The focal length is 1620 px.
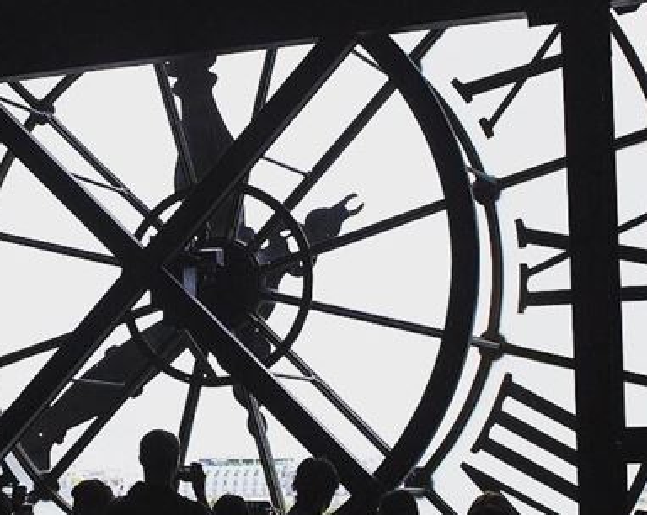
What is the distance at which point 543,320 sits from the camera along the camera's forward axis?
5371 mm

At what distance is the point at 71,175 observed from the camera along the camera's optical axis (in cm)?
560

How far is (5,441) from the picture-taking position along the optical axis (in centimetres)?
556

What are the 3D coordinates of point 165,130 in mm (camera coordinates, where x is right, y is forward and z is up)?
(-576, 5923, 465)

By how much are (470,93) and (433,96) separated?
0.14 m

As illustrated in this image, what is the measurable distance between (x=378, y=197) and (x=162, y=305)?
83cm

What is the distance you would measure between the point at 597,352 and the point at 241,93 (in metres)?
2.04

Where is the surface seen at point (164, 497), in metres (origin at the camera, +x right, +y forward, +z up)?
(-0.40, 4.05, -0.61)

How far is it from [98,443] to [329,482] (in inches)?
65.3

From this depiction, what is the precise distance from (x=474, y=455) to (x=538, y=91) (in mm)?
1224

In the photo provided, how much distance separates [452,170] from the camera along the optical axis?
17.6ft

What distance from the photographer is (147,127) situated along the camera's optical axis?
19.7 feet

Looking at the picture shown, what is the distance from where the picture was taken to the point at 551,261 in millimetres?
5335

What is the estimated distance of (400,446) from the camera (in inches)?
210

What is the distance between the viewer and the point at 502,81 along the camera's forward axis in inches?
212

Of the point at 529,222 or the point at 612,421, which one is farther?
the point at 529,222

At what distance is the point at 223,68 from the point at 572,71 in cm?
169

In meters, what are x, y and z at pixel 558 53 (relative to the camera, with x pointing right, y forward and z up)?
(0.76, 5.32, 0.66)

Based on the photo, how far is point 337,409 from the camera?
18.1 feet

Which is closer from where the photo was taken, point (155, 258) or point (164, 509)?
point (164, 509)

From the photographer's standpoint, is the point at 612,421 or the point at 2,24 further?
the point at 2,24
